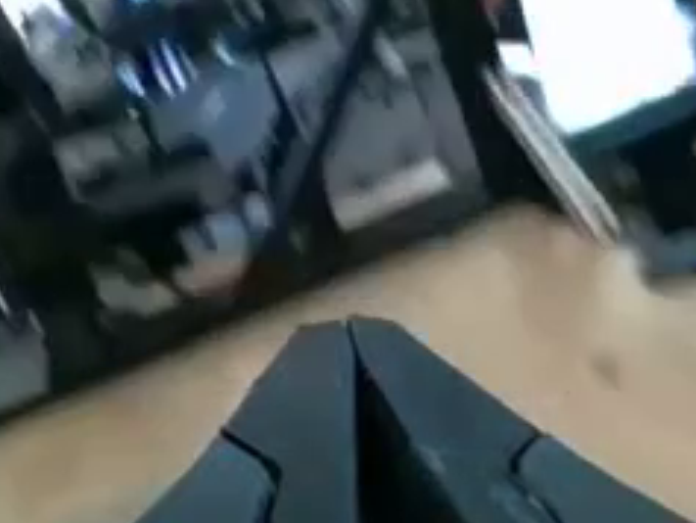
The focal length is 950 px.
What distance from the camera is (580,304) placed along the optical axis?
58.9 centimetres

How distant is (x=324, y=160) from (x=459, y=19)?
146 mm

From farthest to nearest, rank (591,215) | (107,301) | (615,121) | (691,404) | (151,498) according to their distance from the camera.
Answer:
1. (615,121)
2. (107,301)
3. (591,215)
4. (151,498)
5. (691,404)

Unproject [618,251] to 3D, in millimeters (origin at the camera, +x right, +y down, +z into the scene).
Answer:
(172, -8, 635)

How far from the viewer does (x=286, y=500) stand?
67 mm

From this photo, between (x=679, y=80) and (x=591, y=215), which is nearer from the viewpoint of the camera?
(x=591, y=215)

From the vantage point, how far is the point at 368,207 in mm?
830

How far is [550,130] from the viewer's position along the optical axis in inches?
27.99

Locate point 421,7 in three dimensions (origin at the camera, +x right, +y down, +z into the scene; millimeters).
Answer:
(54, -193, 716)

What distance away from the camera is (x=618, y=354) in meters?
0.52

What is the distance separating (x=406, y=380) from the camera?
0.293ft

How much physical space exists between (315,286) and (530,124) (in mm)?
202

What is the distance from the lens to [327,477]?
0.233 ft

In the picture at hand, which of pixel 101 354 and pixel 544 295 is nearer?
pixel 544 295

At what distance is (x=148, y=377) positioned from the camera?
69.7 centimetres

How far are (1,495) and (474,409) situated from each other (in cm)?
58.4

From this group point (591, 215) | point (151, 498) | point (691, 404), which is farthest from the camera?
point (591, 215)

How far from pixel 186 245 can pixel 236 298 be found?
21.8 centimetres

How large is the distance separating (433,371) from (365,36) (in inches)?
25.24

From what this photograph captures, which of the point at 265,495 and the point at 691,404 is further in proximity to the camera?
the point at 691,404

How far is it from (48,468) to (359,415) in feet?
1.89

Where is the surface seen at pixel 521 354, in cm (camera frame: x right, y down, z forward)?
(9.6, 5.1, 55.6)

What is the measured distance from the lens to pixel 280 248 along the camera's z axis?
0.75m
